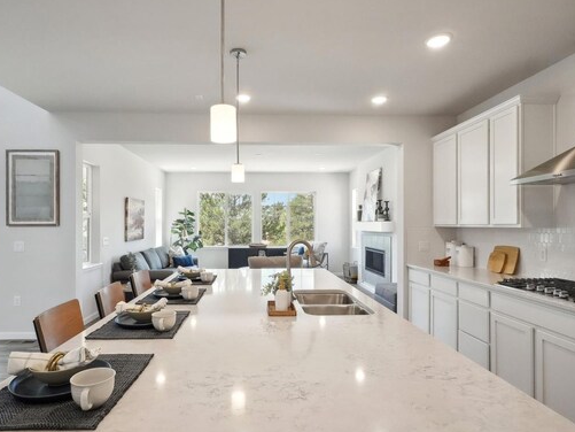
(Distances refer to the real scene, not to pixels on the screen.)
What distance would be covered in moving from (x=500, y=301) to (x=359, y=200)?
19.5 feet

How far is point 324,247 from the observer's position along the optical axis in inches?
365

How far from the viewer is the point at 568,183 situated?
287cm

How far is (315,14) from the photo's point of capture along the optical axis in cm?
226

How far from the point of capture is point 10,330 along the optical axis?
4.00m

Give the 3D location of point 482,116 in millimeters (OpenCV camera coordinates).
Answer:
(1674, -856, 3419)

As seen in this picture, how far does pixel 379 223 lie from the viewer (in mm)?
6813

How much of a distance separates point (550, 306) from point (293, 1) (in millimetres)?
2276

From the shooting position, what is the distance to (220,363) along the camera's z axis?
1233mm

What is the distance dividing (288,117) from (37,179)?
9.50ft

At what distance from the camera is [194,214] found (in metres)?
9.60

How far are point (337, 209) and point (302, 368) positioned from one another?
29.2ft

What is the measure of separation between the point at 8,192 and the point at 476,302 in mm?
4771

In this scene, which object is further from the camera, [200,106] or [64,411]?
[200,106]

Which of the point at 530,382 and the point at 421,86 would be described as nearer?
the point at 530,382

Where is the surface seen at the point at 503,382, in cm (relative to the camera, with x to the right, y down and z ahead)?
(61, 47, 112)

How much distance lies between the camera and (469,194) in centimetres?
366

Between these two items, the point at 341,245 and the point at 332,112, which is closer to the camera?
the point at 332,112

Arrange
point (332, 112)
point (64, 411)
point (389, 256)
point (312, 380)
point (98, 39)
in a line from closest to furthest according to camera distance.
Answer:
point (64, 411) < point (312, 380) < point (98, 39) < point (332, 112) < point (389, 256)

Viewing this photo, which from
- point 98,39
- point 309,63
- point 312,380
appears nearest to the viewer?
point 312,380

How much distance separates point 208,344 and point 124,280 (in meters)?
4.69

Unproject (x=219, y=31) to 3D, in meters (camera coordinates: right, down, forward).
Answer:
(-0.44, -1.18, 2.41)

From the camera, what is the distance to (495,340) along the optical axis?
111 inches
